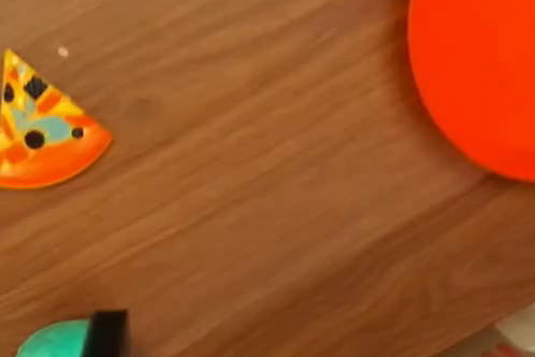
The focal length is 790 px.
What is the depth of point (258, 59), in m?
0.431
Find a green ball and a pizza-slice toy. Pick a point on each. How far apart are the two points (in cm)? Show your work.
Green ball: pixel (51, 350), depth ≈ 40.2 cm
Pizza-slice toy: pixel (51, 140), depth ≈ 40.5 cm
Offset across the image ≈ 10.7 cm
Depth offset = 40.5 - 40.2 = 0.3 cm
Straight-line distance = sqrt(offset across the image^2 + depth offset^2) = sqrt(10.7^2 + 0.3^2) = 10.7 cm
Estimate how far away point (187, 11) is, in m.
0.419
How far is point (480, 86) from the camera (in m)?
0.455
